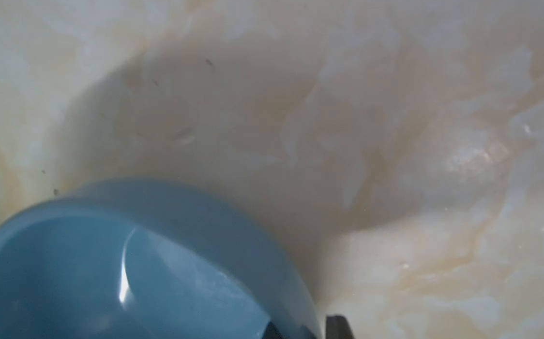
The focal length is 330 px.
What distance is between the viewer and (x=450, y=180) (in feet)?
0.325

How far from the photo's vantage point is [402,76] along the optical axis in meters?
0.090

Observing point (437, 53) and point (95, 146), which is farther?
point (95, 146)

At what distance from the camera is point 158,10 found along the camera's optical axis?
0.338ft

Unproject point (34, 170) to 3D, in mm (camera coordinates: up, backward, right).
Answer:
(0, -148, -100)

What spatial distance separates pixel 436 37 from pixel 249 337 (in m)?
0.124

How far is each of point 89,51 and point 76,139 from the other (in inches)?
1.40

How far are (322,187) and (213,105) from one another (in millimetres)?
46

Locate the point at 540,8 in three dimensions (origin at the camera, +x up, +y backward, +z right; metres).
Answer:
(0.038, -0.074, 0.069)

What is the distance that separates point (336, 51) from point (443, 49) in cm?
3.0

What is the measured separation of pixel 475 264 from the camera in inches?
4.31

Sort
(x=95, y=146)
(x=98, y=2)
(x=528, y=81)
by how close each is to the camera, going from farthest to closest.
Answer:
(x=95, y=146) > (x=98, y=2) > (x=528, y=81)

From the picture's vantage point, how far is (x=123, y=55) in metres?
0.113

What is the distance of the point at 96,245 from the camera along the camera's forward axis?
0.439 feet

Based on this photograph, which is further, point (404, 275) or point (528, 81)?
point (404, 275)

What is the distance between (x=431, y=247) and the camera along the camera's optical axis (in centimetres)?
11.1

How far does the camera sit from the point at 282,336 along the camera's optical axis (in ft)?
0.283

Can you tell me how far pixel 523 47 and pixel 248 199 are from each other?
97 millimetres

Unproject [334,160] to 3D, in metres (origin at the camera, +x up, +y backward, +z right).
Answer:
(0.003, -0.107, 0.021)

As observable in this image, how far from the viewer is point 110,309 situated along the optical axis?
142 mm

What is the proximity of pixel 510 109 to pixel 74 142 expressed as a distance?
153 millimetres

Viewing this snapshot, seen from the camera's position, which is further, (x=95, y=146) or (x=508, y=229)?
(x=95, y=146)

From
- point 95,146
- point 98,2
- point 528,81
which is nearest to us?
point 528,81
